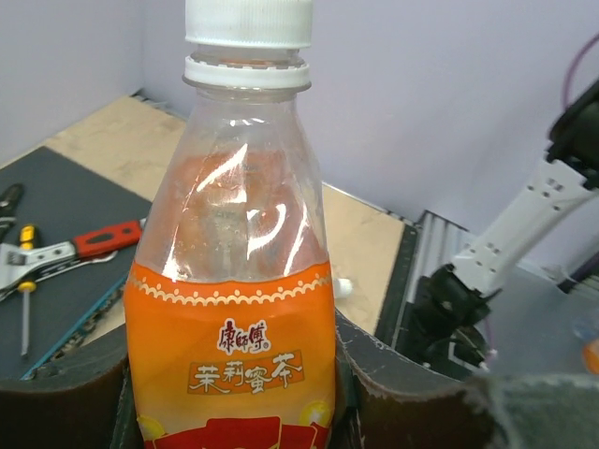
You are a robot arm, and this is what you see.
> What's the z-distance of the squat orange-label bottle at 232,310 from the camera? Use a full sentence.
The camera sees the squat orange-label bottle at 232,310 at a depth of 76 millimetres.
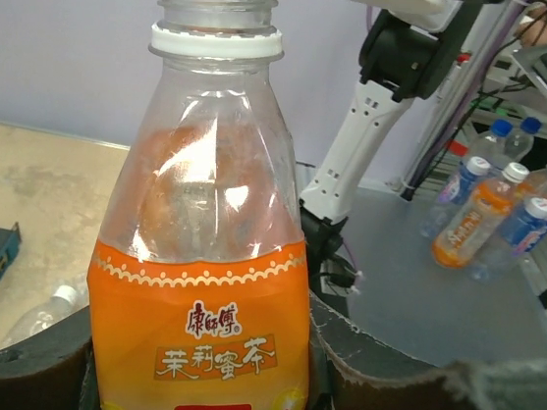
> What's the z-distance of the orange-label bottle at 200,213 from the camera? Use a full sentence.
The camera sees the orange-label bottle at 200,213 at a depth of 82 millimetres.
